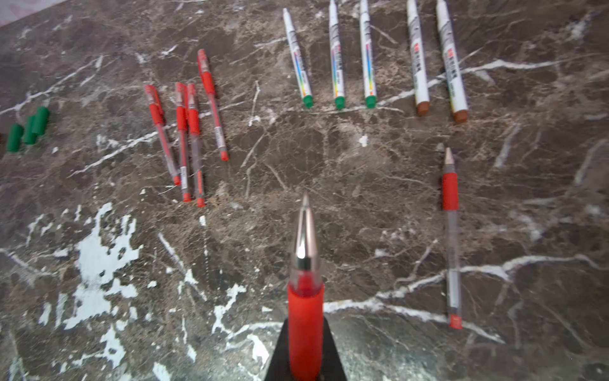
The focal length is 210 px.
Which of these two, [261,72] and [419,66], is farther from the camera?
[261,72]

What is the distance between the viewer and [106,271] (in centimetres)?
25.3

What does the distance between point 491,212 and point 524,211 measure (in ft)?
0.073

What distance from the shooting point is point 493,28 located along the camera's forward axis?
204 millimetres

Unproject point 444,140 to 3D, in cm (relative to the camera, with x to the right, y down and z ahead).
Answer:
(12.9, -4.3, 19.5)

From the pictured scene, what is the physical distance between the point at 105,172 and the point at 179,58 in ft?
0.575

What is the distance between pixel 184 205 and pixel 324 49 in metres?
0.231

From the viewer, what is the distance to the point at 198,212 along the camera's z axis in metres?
0.239

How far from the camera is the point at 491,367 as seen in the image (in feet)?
0.514

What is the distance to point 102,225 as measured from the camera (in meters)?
0.268

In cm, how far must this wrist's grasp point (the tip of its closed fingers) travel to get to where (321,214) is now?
11.8

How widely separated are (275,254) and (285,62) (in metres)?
0.205

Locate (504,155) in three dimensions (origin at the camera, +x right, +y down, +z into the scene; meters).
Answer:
(0.172, -0.028, 0.181)

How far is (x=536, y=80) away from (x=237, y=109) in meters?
0.291

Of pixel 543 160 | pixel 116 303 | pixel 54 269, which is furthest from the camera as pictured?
pixel 54 269

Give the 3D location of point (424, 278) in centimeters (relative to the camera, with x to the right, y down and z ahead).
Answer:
(10.1, 6.8, 17.7)

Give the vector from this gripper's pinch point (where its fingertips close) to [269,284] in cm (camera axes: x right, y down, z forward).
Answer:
(-3.0, 3.4, 11.1)

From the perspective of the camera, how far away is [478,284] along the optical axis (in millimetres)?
168

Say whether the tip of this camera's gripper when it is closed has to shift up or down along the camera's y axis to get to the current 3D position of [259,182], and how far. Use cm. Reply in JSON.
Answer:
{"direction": "up", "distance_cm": 5.9}

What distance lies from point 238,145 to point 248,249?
10.9cm

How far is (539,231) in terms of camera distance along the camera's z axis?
166 millimetres

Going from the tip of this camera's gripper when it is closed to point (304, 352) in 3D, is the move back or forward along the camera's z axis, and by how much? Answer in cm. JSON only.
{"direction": "back", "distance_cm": 3.4}

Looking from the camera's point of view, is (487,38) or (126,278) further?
(126,278)

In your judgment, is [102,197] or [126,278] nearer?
[126,278]

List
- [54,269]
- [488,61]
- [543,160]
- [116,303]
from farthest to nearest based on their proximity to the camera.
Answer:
[54,269]
[116,303]
[488,61]
[543,160]

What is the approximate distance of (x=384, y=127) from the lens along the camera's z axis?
0.687 feet

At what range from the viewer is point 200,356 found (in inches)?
8.16
